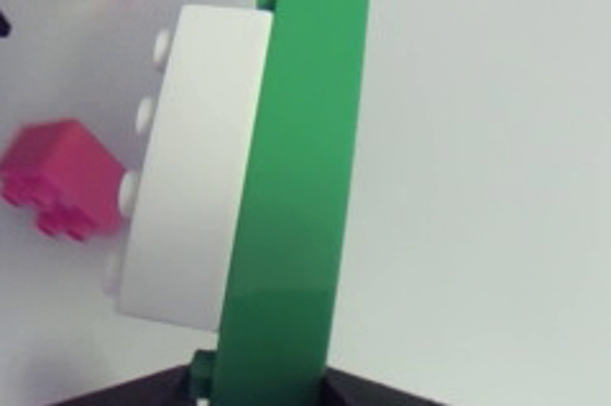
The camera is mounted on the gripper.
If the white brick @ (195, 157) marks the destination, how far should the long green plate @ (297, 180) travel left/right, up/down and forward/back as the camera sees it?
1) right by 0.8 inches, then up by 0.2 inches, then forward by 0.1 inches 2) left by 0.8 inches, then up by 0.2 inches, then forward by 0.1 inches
2)
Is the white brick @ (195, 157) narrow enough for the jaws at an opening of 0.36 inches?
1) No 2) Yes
1)
